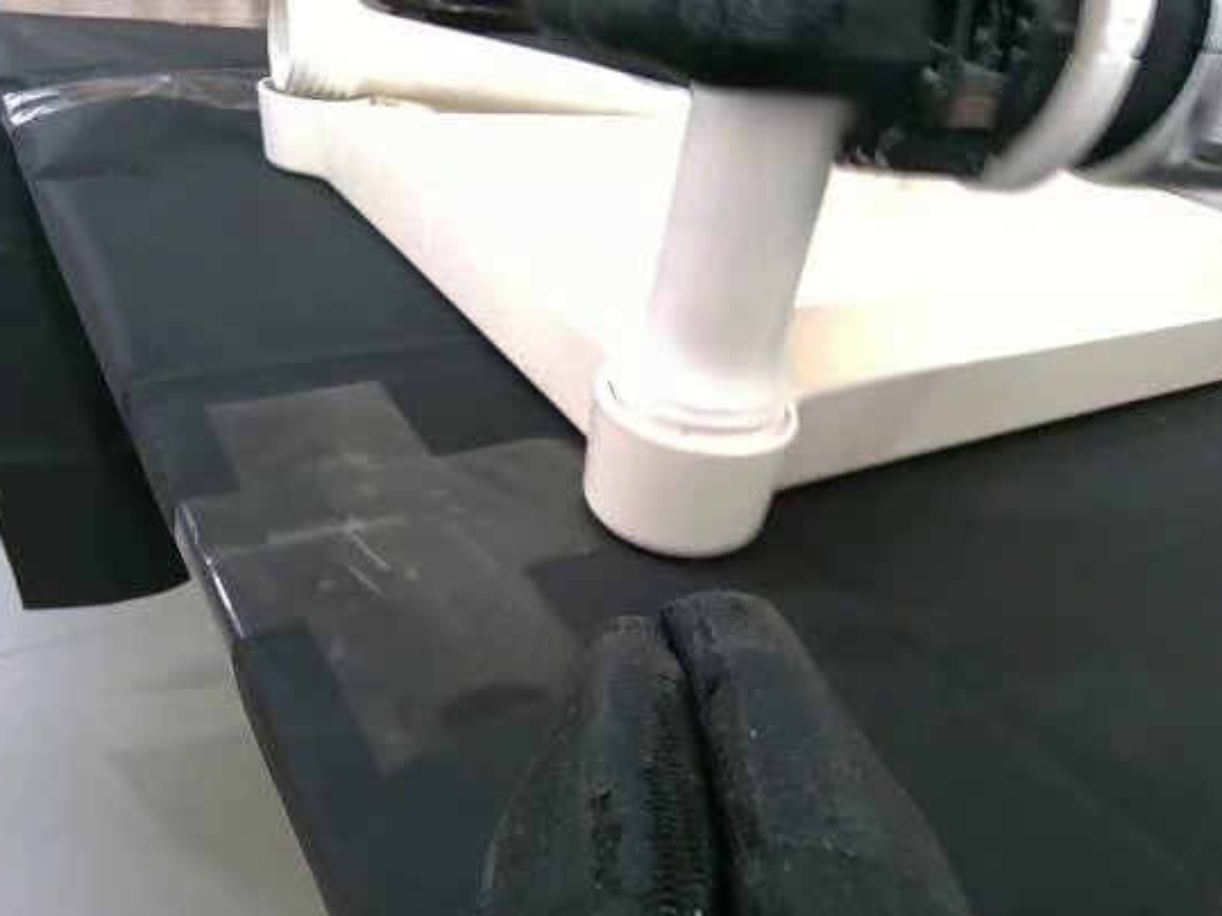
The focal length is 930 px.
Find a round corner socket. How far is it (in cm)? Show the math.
Position in the image: (685, 493)
Edges: (589, 454), (774, 488)
Apparent size = sqrt((774 - 589)^2 + (488 - 454)^2) = 188 px
Actual size ≈ 5.1 cm
Depth = focal length * actual size / apparent size = 930 * 5.1 / 188 = 25.2 cm
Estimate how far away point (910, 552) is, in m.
0.28
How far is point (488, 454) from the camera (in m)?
0.28
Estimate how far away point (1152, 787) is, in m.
0.22
